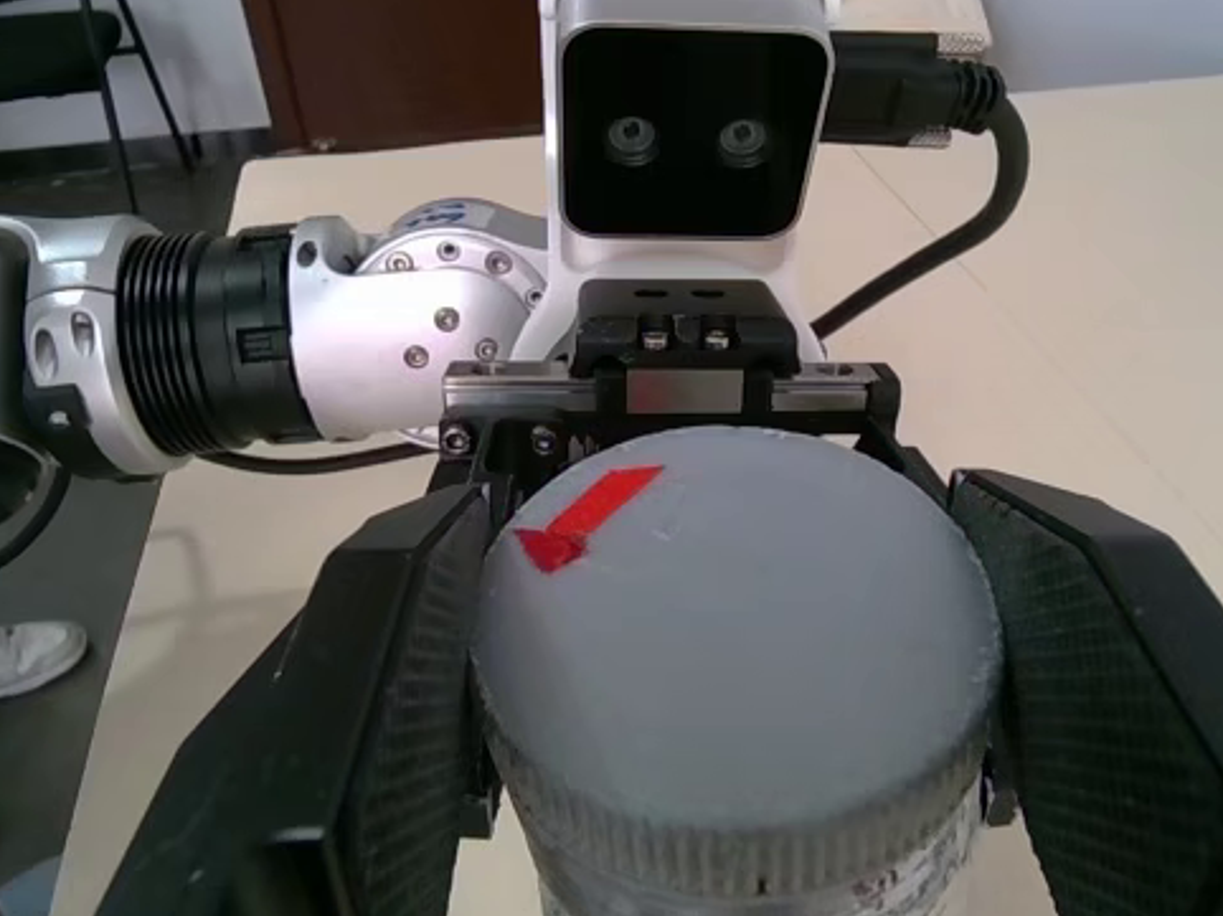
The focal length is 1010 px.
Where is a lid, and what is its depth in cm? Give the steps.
Position in the image: (724, 653)
Edges: (478, 660), (998, 660)
Apparent size = 998 - 478 = 520 px
Actual size ≈ 4.4 cm
Depth = focal length * actual size / apparent size = 1010 * 4.4 / 520 = 8.5 cm
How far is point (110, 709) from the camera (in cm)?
32.2
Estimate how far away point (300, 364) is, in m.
0.25
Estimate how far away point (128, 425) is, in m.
0.24
